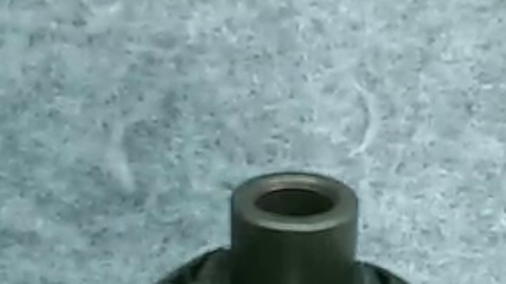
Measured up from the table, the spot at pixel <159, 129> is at 0.0 centimeters.
